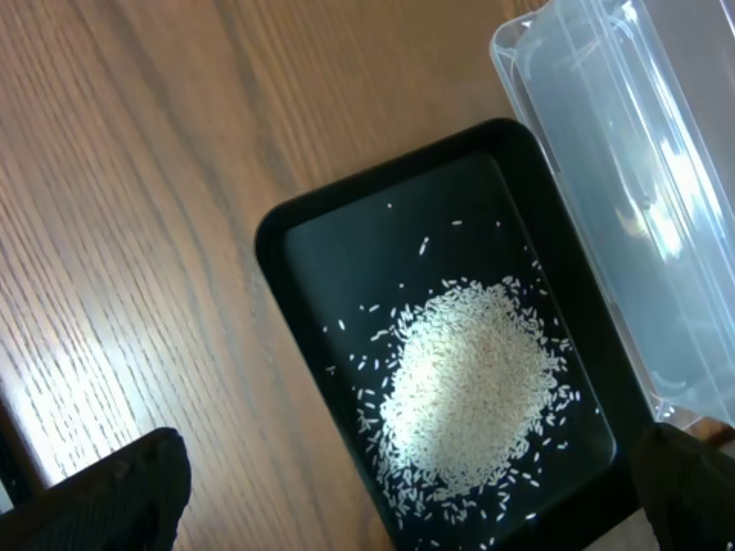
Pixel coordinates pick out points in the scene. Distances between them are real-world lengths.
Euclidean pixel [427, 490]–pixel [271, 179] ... 22.0cm.
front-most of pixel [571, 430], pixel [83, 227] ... Pixel [83, 227].
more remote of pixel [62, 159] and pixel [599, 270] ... Pixel [599, 270].
